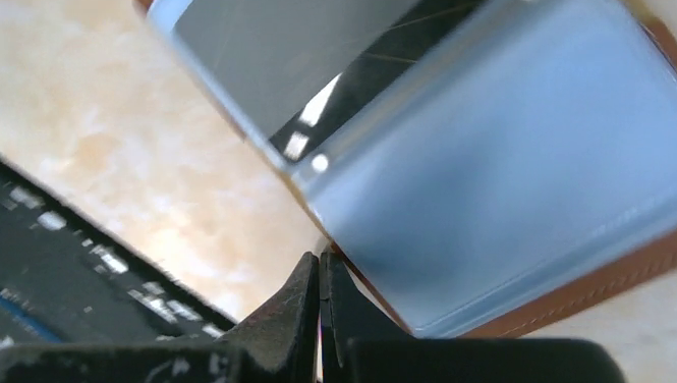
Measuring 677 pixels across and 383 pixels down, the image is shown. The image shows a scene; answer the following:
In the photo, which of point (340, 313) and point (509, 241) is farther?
point (509, 241)

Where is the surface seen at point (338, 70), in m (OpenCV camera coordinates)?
(0.000, -0.034, 0.124)

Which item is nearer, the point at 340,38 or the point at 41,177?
the point at 340,38

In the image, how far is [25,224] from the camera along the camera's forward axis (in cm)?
19.1

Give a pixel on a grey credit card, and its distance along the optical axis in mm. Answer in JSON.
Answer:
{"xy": [309, 33], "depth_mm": 122}

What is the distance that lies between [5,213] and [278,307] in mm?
167

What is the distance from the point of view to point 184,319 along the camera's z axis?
17.9 cm

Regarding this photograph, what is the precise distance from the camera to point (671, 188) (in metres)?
0.110

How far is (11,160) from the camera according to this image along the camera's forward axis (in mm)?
184

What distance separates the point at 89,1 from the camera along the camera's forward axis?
15.1cm

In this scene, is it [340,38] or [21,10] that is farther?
[21,10]

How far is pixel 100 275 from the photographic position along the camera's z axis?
186mm

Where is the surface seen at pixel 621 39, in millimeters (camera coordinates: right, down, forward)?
(66, -36, 104)

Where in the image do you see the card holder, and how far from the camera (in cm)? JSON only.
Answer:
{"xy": [533, 186], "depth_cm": 11.9}

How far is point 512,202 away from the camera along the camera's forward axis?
12.2 cm

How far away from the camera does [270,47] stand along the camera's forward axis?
0.127 metres

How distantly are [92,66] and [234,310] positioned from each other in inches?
4.11

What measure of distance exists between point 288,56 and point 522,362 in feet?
0.361
